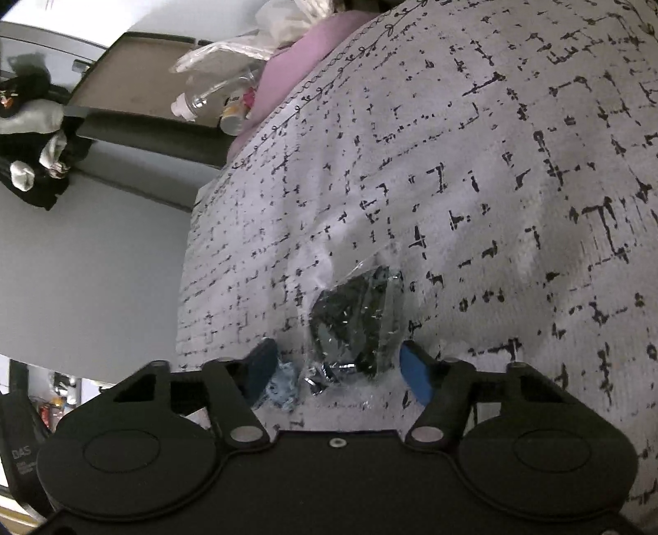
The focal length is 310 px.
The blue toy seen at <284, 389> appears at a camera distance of 22 centimeters.
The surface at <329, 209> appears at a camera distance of 23 centimeters.
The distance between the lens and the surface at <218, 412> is 6 centimeters.
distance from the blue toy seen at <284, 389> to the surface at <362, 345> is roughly 10 centimeters
